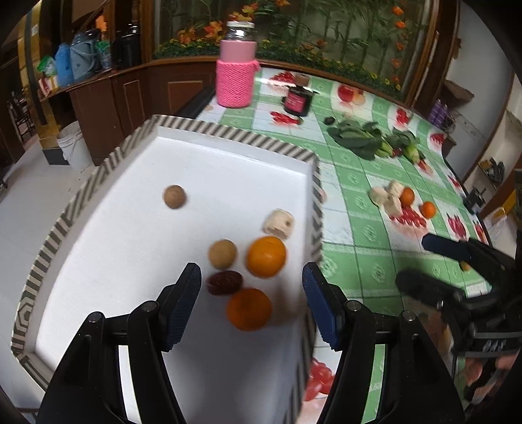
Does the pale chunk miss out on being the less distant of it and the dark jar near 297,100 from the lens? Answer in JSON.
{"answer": "no"}
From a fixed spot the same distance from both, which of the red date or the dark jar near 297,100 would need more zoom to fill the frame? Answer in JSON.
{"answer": "the red date"}
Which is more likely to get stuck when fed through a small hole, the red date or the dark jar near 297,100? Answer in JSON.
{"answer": "the dark jar"}
